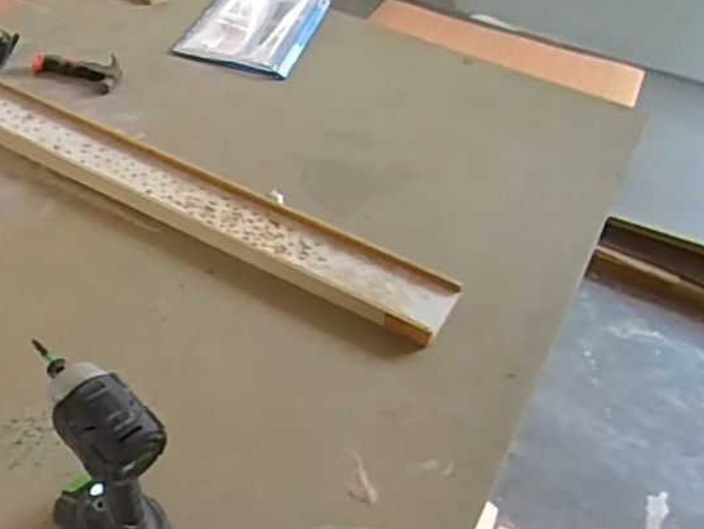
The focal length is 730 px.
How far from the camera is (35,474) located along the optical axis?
29.00 inches

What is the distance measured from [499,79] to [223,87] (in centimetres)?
54.9

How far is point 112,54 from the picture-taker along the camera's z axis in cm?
132.7

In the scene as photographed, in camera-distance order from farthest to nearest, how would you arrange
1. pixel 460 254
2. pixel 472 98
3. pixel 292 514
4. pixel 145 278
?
pixel 472 98 → pixel 460 254 → pixel 145 278 → pixel 292 514

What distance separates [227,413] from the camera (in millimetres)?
848

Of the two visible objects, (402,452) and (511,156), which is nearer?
(402,452)

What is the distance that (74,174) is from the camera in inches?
42.82

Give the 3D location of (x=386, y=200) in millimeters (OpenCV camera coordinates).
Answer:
(53, -101, 1175)

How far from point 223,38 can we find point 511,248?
0.712 m

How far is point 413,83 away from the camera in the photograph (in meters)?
1.408

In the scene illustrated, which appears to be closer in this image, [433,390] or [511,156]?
[433,390]

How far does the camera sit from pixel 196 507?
0.759 metres

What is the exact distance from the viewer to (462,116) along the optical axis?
4.392 ft

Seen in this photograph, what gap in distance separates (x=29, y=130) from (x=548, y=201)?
2.736 ft

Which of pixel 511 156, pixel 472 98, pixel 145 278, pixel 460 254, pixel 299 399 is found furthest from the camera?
pixel 472 98

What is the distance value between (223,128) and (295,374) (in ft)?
1.778

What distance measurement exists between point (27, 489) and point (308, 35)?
105.9 centimetres

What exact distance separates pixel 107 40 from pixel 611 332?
60.01 inches

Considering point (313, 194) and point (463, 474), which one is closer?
point (463, 474)

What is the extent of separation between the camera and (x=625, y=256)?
2.390 m

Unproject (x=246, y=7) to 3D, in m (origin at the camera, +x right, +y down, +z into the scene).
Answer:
(-0.221, -0.537, 1.535)

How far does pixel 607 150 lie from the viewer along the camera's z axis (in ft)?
4.295

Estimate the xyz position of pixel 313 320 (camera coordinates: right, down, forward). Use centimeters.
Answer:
(-5.0, 7.4, 95.6)
